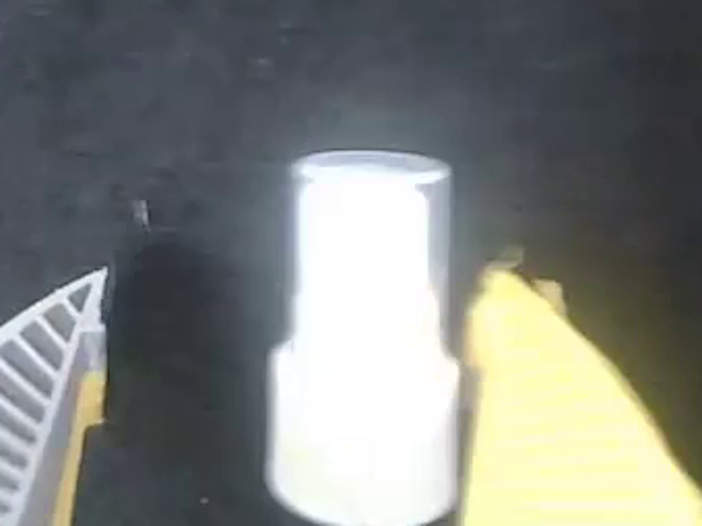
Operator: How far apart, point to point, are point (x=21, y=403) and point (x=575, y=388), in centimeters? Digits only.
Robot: 6.1
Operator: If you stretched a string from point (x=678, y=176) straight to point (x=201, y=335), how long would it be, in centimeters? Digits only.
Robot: 7.0
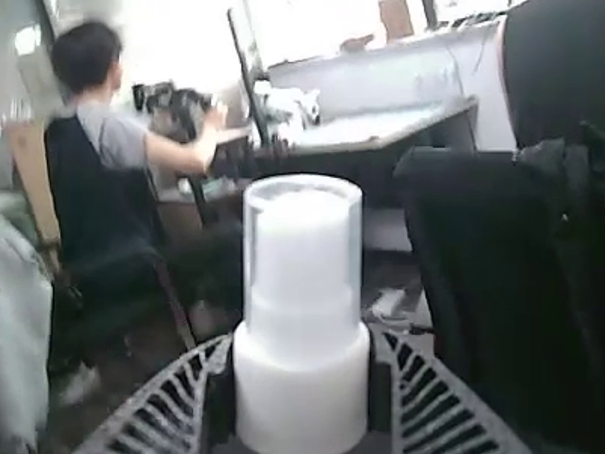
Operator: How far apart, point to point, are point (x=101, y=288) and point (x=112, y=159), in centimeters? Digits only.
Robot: 35.3
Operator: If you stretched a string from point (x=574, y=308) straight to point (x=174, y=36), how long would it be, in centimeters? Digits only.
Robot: 289.2
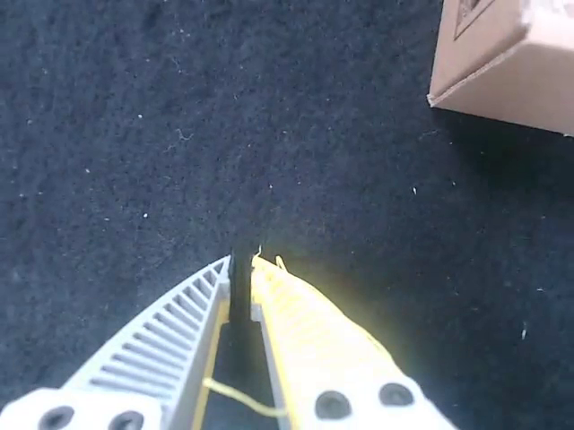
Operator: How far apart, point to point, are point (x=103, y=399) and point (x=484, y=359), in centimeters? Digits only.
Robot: 12.2
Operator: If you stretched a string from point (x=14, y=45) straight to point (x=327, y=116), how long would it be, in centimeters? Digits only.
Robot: 10.9
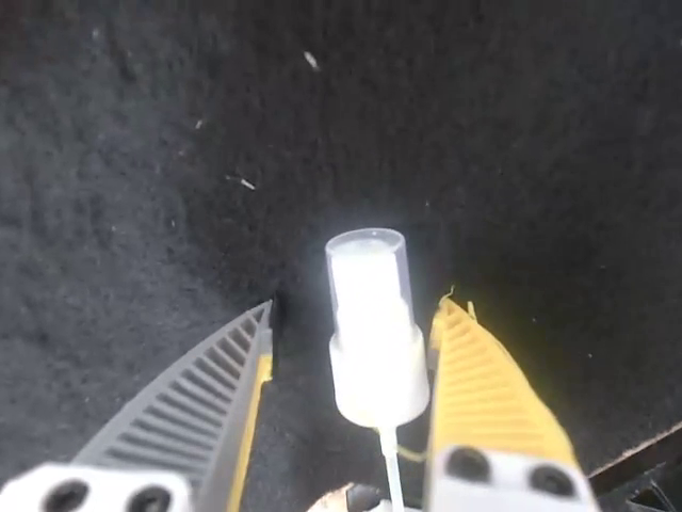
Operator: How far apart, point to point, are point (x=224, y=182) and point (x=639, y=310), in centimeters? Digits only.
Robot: 11.4
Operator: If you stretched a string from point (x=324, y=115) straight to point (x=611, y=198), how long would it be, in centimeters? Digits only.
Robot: 7.2
